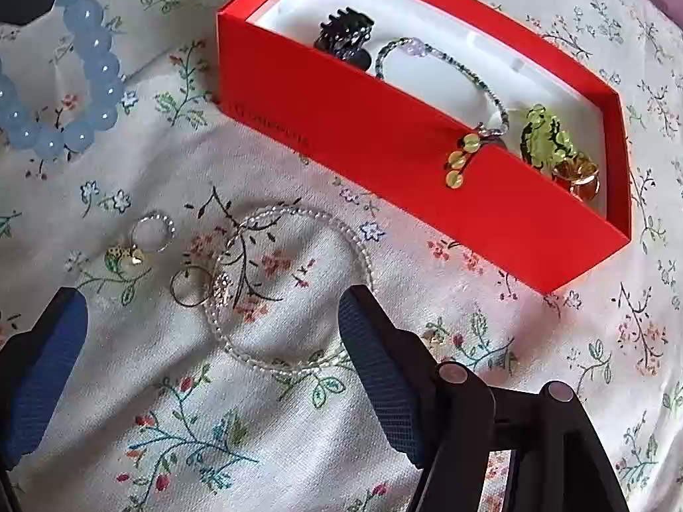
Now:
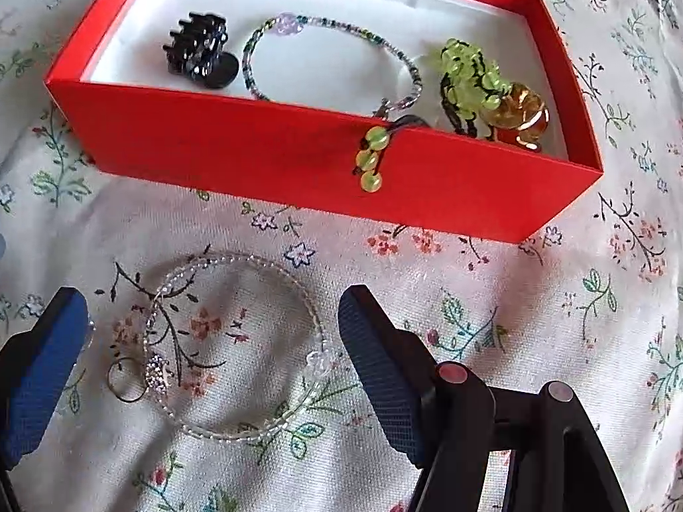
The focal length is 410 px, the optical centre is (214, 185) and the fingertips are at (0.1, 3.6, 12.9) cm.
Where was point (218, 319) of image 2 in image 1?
[288, 261]
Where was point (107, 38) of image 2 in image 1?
[270, 3]
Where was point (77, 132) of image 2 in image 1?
[218, 69]
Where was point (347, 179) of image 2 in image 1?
[436, 173]
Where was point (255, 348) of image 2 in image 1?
[311, 296]
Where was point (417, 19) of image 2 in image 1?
[516, 82]
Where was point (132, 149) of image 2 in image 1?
[265, 96]
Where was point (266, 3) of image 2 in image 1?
[402, 26]
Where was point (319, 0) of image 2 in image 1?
[445, 39]
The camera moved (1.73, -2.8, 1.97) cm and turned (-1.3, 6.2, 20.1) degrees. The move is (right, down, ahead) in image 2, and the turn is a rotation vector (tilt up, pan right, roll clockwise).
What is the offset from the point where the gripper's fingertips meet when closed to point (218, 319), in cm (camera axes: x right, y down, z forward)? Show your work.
In image 1: (288, 261)
Lens distortion: small
With the camera's turn undone = (288, 261) rotated by (1.3, -6.2, -20.1) degrees = (263, 229)
Disparity in y = 229 - 319 = -90 px
Pixels from centre = 229 - 185 = 44 px
Depth = (focal length × move down - pixels from centre × move ahead) / disparity = (410 × (-2.8) - 44 × 1.97) / (-90) = (-1148 - 86.68) / (-90) = -1234.68 / (-90) = 13.7 cm
Right of the camera ≈ 0.1 cm
Down from the camera ≈ 4.7 cm
Offset = (right, down, depth) - fingertips = (0.1, 4.7, 13.7) - (0.1, 3.6, 12.9) = (0.0, 1.1, 0.8) cm
Between the fingers? maybe
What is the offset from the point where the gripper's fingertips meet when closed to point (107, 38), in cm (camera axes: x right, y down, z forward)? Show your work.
In image 1: (270, 3)
Lens distortion: too large to triangulate
Depth ≈ 14.1 cm
Right of the camera ≈ -4.0 cm
Down from the camera ≈ -5.4 cm
Offset = (right, down, depth) - fingertips = (-4.0, -5.4, 14.1) - (0.1, 3.6, 12.9) = (-4.1, -9.0, 1.2) cm
Between the fingers? no
